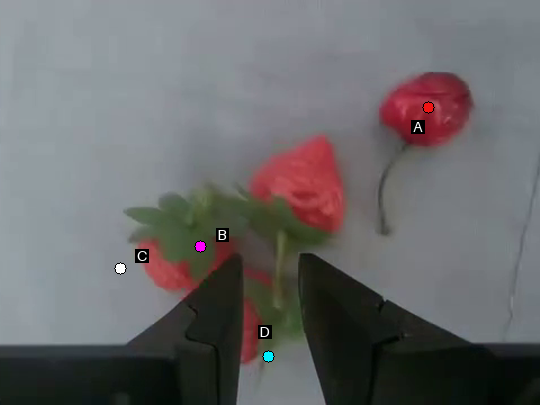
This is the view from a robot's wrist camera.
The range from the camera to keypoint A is 10.9 cm.
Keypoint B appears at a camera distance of 12.3 cm.
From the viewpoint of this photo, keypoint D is 14.4 cm away.
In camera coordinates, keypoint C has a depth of 15.2 cm.
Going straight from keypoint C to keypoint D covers 7.2 cm.
